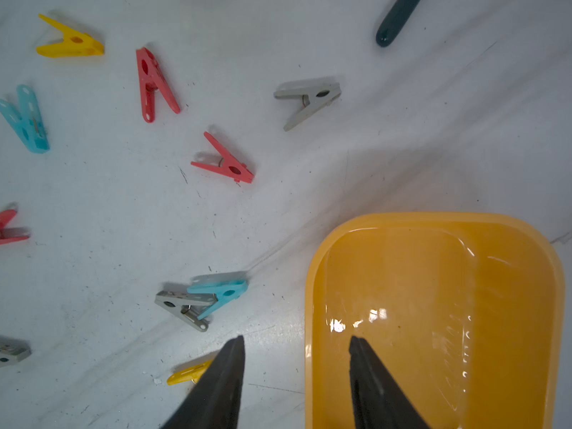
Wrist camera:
Using the gripper's own axes, the move from the fingertips to the grey clothespin @ x=318, y=94 is 16mm right, 82mm up and 165mm forward.
In its own frame, the gripper should go toward the red clothespin @ x=152, y=81 by 127mm left and 91mm up.
The approach depth from the fingertips to the red clothespin @ x=152, y=81 is about 168mm.
